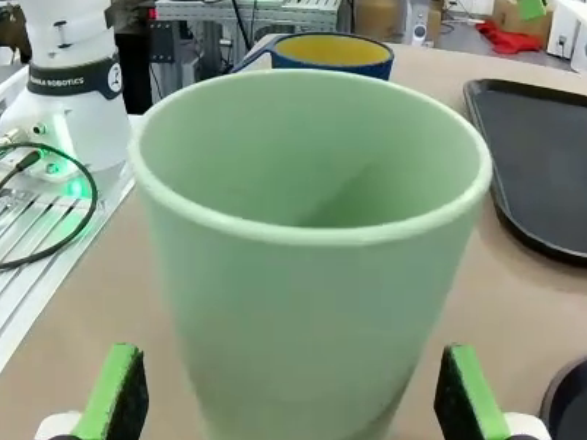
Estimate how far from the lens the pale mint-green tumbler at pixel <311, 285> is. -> 9.9 centimeters
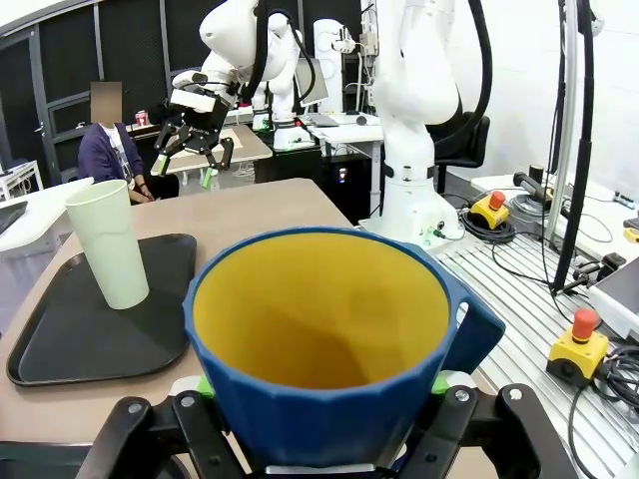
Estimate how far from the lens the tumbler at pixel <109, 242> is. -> 39.1 centimeters
